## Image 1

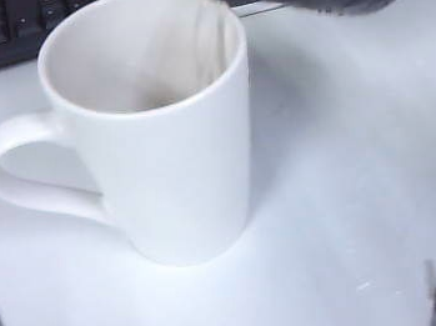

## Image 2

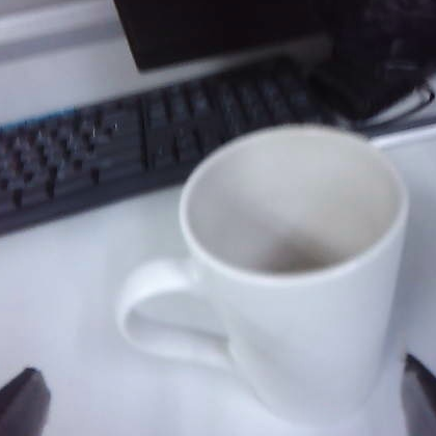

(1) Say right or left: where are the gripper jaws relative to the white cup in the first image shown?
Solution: Right
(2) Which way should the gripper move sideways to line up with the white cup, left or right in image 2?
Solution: Right
